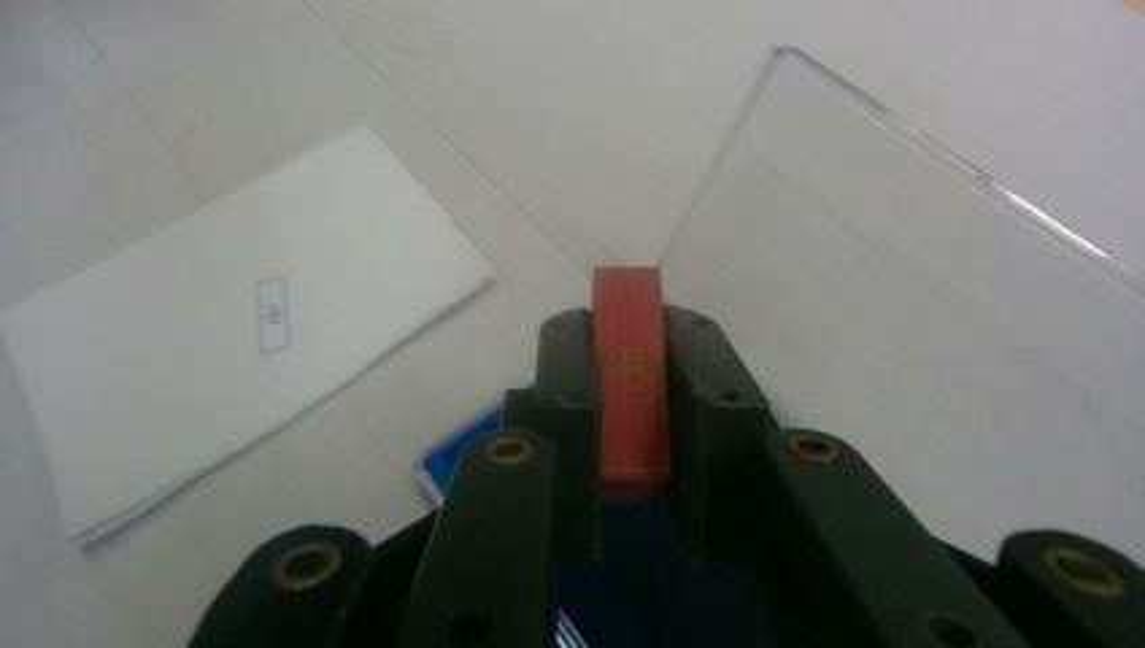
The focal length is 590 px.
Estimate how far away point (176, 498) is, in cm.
17.3
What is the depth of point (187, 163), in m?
0.239
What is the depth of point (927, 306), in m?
0.203
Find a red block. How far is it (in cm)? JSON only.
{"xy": [625, 287], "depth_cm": 10.1}
